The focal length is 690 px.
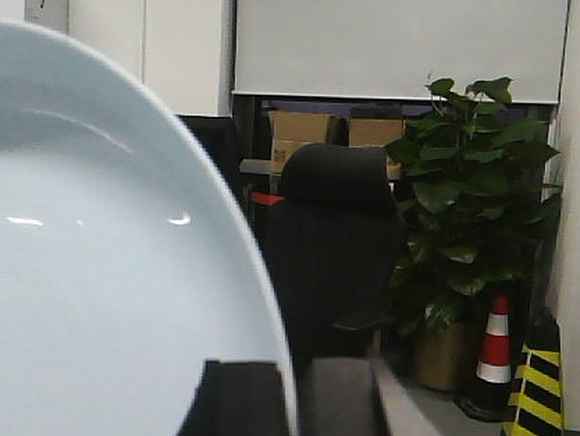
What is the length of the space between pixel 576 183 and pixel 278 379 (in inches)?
97.87

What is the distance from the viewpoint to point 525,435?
2.212 metres

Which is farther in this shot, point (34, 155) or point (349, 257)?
point (349, 257)

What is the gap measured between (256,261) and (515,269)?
2.648 metres

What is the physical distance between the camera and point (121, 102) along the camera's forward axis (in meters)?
0.151

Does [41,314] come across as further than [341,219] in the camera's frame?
No

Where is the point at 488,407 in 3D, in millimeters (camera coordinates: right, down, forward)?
(766, 730, 2679)

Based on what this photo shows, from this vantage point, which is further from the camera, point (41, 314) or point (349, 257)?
point (349, 257)

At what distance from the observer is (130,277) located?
0.524 ft

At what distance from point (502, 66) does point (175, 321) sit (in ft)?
9.930

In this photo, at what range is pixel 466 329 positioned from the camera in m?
2.815

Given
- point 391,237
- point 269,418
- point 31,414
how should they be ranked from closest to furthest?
point 269,418 → point 31,414 → point 391,237

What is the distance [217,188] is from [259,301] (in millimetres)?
25

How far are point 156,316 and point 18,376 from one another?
0.115 feet

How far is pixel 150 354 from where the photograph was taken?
0.155 metres

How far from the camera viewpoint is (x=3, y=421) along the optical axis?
0.517ft

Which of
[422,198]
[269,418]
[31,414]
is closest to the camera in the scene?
[269,418]

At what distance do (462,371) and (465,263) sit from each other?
0.488 metres

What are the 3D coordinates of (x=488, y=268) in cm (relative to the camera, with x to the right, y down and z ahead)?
(75.9, 19.1, 264.7)

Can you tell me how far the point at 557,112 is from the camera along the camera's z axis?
287.4cm

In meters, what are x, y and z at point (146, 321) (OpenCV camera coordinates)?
(-0.032, 0.023, 0.156)

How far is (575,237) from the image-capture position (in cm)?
236.8

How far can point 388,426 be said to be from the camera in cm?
9.0
